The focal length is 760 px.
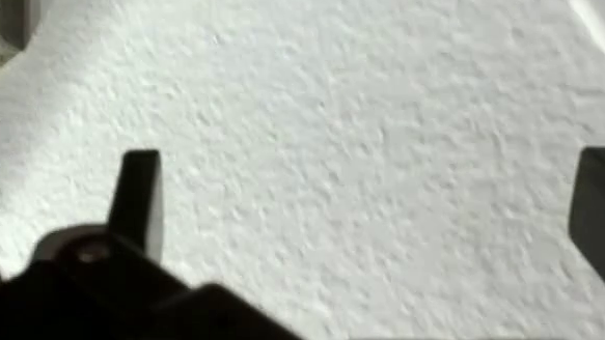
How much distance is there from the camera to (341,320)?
0.241 m

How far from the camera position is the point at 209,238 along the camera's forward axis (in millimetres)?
284

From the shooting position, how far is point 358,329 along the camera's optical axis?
23.7 centimetres

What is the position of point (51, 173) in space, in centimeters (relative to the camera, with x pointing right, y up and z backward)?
(-12.0, -0.2, -35.5)

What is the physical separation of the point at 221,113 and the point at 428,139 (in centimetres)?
9.4

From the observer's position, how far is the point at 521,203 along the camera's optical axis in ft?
0.734

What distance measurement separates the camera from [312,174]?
0.883 feet

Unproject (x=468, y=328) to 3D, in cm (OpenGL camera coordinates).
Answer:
(4.5, -4.3, -21.9)

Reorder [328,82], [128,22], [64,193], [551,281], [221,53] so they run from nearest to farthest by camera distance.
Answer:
[551,281] → [328,82] → [221,53] → [64,193] → [128,22]

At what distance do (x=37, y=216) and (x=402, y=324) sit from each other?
0.637 ft

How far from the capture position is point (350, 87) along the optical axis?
275 millimetres

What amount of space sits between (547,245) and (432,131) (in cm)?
5.3

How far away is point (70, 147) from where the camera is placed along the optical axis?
1.167ft

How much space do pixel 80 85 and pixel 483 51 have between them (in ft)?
0.681

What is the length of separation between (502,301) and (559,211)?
2.9cm

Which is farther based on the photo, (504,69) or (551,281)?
(504,69)

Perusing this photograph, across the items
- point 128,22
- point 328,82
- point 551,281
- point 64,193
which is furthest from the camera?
point 128,22

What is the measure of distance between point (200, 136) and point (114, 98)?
0.067m

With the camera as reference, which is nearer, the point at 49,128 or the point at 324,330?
the point at 324,330

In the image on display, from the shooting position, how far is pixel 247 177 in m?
0.285

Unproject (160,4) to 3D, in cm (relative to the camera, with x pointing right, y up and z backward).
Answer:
(-6.9, 8.1, -36.1)

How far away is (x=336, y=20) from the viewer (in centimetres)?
29.2

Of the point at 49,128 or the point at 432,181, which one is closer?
the point at 432,181
